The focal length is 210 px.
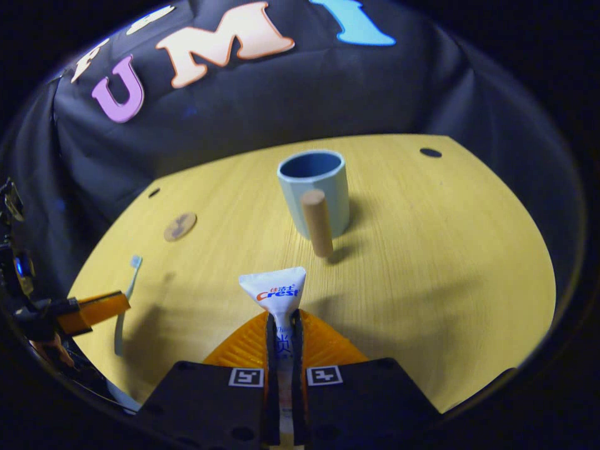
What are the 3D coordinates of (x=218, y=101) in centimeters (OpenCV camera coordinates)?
(-22.2, -40.9, 43.6)

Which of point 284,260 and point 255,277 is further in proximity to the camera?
point 284,260

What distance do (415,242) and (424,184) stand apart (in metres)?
0.149

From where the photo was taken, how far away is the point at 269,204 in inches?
13.02

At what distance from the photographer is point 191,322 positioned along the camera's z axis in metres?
0.186

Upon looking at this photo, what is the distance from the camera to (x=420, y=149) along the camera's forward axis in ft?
1.280

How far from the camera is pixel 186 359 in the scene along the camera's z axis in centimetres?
14.7

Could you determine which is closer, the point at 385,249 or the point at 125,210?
the point at 385,249

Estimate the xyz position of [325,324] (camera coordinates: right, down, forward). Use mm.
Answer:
(18, 72, 113)

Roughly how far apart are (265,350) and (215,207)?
1.099ft

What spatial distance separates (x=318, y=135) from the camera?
53.6cm

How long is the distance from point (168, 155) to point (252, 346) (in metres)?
0.701

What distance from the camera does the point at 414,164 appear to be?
34.3cm

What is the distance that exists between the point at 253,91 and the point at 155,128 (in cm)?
34.0

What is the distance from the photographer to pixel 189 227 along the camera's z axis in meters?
0.328

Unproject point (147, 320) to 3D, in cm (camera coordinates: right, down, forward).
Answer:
(-21.3, 15.4, 19.0)

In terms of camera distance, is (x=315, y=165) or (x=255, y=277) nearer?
(x=255, y=277)

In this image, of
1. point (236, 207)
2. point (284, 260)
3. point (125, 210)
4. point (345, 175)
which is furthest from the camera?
point (125, 210)

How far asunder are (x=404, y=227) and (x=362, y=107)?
0.451 meters

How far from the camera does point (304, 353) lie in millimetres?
82

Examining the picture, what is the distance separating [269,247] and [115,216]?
3.060 feet

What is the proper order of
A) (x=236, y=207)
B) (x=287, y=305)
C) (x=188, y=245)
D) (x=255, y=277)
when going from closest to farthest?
(x=287, y=305) < (x=255, y=277) < (x=188, y=245) < (x=236, y=207)

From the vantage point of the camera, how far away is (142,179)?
0.582m
